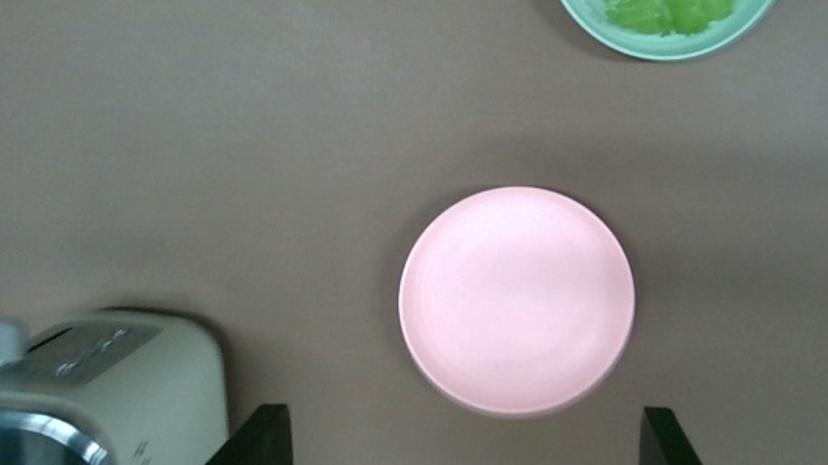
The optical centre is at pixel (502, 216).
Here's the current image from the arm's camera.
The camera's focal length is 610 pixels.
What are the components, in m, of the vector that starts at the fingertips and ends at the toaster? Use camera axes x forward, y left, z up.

(0.218, 0.239, -0.053)

